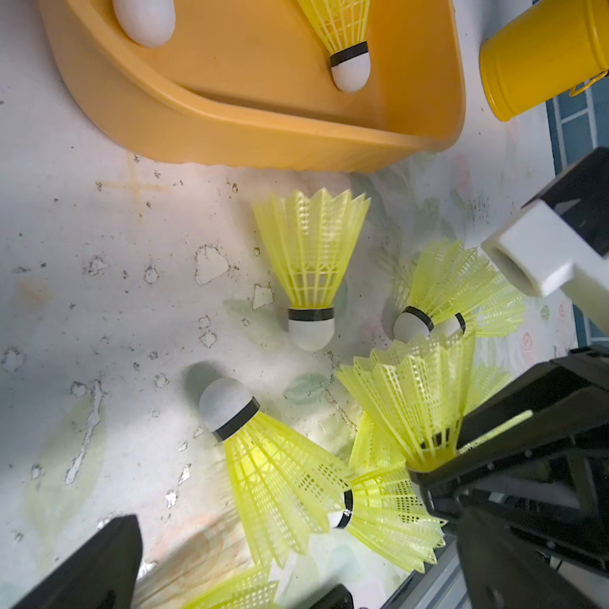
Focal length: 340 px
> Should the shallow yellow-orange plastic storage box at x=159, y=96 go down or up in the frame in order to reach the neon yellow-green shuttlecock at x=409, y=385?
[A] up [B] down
[B] down
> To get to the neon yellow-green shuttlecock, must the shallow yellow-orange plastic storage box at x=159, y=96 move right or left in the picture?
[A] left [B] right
[B] right
